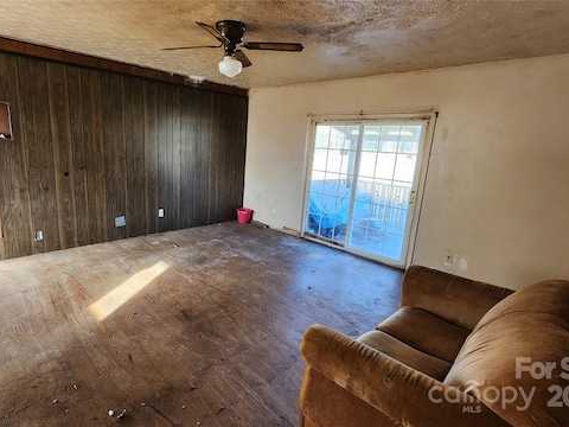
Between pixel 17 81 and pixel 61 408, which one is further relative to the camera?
pixel 17 81

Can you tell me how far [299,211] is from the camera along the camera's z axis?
202 inches

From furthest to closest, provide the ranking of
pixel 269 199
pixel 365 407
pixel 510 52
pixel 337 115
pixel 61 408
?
pixel 269 199 → pixel 337 115 → pixel 510 52 → pixel 61 408 → pixel 365 407

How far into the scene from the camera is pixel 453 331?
1.97 metres

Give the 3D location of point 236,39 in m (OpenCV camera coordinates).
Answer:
(-0.40, -1.42, 2.56)

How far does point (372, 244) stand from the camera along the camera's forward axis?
14.4ft

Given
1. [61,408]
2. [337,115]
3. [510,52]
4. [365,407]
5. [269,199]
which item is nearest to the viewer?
[365,407]

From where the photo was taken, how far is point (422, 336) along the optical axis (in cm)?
190

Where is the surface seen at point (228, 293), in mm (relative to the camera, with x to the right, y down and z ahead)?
(-559, 779, 3057)

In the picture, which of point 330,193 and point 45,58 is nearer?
point 45,58

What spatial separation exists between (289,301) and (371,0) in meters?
2.43

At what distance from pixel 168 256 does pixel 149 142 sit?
5.71 ft

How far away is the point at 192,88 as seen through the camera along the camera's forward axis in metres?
4.78

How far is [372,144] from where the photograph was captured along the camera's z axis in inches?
166

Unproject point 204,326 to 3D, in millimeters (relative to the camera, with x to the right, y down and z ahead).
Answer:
(-646, 902, 2485)

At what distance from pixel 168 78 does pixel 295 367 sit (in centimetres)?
412

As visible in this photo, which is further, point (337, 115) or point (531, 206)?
point (337, 115)

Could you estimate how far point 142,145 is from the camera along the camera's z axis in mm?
4380

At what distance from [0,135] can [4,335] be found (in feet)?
7.45

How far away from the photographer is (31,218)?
11.5ft

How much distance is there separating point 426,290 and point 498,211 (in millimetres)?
1728

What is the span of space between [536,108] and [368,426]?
125 inches

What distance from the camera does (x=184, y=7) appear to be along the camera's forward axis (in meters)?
2.22
